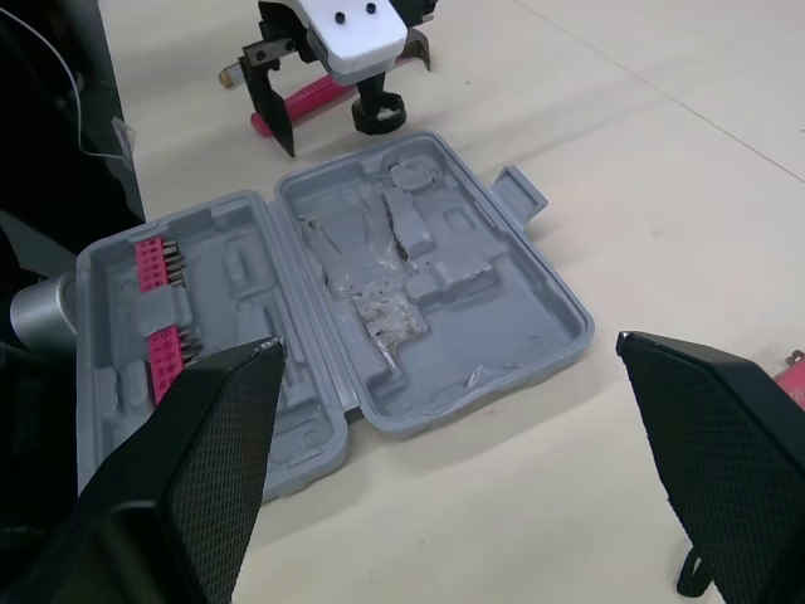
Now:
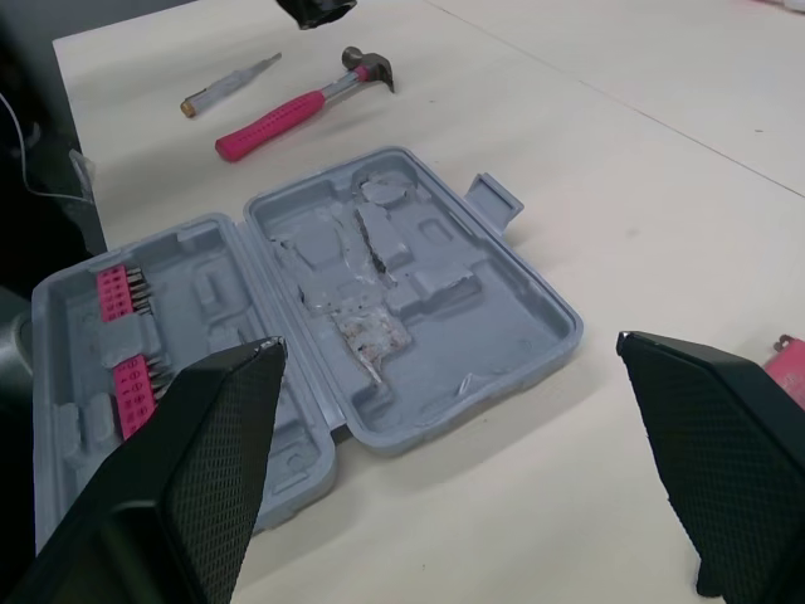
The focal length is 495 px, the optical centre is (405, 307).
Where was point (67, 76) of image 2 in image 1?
[111, 39]
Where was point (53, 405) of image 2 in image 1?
[94, 368]
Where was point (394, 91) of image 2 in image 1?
[430, 69]
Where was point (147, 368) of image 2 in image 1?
[179, 338]
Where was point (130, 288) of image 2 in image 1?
[165, 260]
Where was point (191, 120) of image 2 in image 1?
[229, 90]
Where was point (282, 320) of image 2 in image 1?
[305, 301]
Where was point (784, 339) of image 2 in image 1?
[796, 354]
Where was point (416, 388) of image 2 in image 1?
[429, 375]
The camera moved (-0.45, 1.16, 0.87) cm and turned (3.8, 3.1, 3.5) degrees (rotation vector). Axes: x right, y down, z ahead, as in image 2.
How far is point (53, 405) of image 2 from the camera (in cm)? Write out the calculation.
In image 1: (94, 368)
Lens distortion: small
With the camera's turn undone = (94, 368) rotated by (-3.8, -3.1, -3.5) degrees = (57, 425)
Parallax in y = 425 − 405 = 20 px
Pixels from centre = 425 − 307 = 118 px
Depth = (focal length × move down − pixels from centre × move ahead) ÷ parallax = (495 × 1.16 − 118 × 0.87) ÷ 20 = (574.2 − 102.66) ÷ 20 = 471.54 ÷ 20 = 23.6 cm
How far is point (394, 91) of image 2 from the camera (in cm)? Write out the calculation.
In image 1: (430, 69)
Lens distortion: small
With the camera's turn undone = (430, 69) rotated by (-3.8, -3.1, -3.5) degrees = (390, 108)
Parallax in y = 108 − 91 = 17 px
Pixels from centre = 108 − 307 = -199 px
Depth = (focal length × move down − pixels from centre × move ahead) ÷ parallax = (495 × 1.16 − (-199) × 0.87) ÷ 17 = (574.2 − (-173.13)) ÷ 17 = 747.33 ÷ 17 = 44.0 cm
